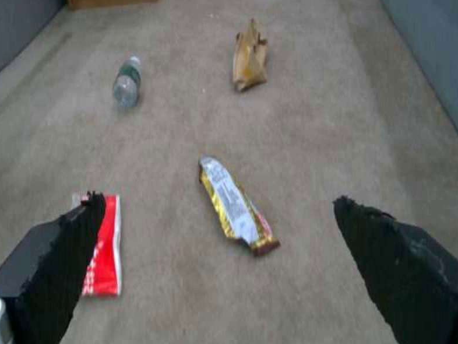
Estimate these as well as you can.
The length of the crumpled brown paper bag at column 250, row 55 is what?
16.5 centimetres.

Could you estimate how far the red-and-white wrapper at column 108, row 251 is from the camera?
44.4 centimetres.

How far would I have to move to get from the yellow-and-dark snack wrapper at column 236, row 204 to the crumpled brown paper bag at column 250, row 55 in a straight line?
35.7 centimetres.

